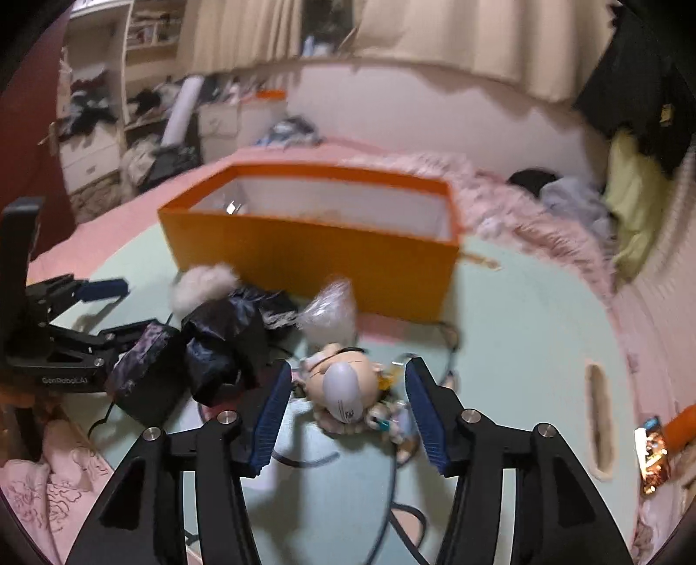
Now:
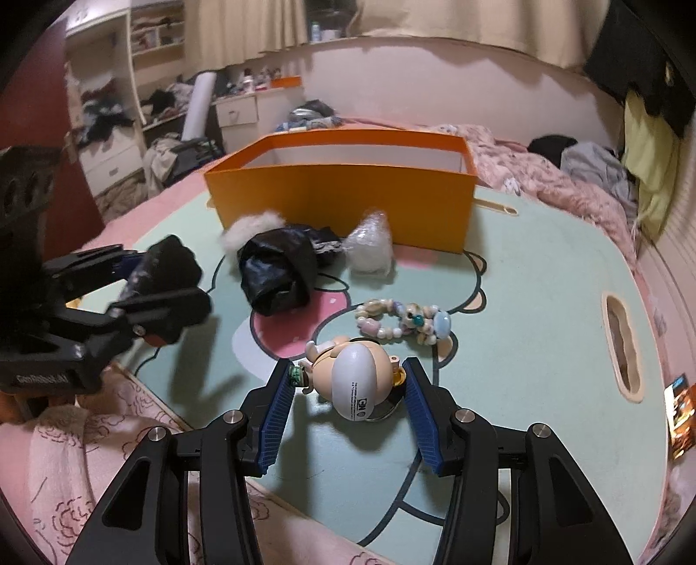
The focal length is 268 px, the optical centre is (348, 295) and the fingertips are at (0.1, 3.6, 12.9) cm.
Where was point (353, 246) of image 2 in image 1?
[308, 326]
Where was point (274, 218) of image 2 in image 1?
[227, 274]
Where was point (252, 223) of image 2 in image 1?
[204, 275]
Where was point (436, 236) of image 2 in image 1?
[406, 306]
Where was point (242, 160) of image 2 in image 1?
[203, 192]
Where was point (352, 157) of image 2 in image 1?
[323, 199]
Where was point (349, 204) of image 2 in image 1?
[314, 260]
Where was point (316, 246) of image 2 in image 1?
[268, 320]
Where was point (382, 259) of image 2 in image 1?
[342, 335]
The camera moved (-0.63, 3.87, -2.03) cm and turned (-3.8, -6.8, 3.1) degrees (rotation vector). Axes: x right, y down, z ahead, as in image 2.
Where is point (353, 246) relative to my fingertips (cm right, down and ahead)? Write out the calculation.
Same point in image 1: (308, 326)
Lens distortion: small
Corrected for the turn = (308, 326) rotated by (3.8, 6.8, -3.1) degrees = (341, 309)
Disparity in y = 309 - 246 = 63 px
Pixels from centre = 309 - 295 = 14 px
Depth = (focal length * move down - pixels from centre * move ahead) / disparity = (268 * 3.87 - 14 * (-2.03)) / 63 = (1037.16 - (-28.42)) / 63 = 1065.58 / 63 = 16.9 cm
Right of the camera = (x - centre x) * depth / focal length = (353 - 348) * 16.9 / 268 = 0.3 cm
Down from the camera = (y - centre y) * depth / focal length = (246 - 295) * 16.9 / 268 = -3.1 cm
From the fingertips = (right, down, depth) - fingertips = (0.3, -3.1, 16.9) - (0.1, 3.6, 12.9) = (0.2, -6.7, 4.0) cm
Between the fingers? no
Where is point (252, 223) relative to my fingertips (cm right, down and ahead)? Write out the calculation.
Same point in image 1: (204, 275)
Lens distortion: too large to triangulate
Depth: about 20.7 cm
Right of the camera: about -7.9 cm
Down from the camera: about -6.0 cm
From the fingertips = (right, down, depth) - fingertips = (-7.9, -6.0, 20.7) - (0.1, 3.6, 12.9) = (-8.0, -9.6, 7.8) cm
Between the fingers? no
